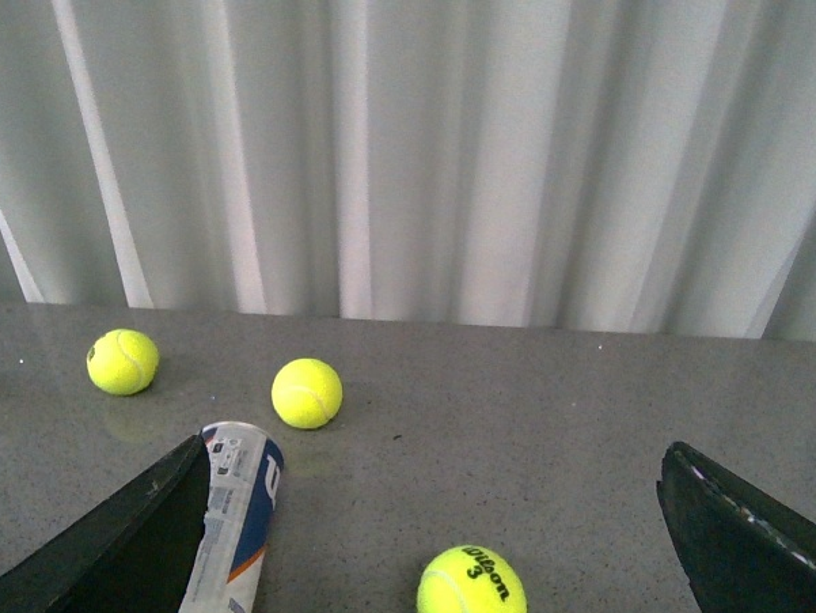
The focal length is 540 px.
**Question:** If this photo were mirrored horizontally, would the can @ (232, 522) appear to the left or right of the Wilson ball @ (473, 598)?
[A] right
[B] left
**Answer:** [A] right

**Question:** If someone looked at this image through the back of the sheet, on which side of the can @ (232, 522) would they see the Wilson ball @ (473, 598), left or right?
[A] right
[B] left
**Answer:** [B] left

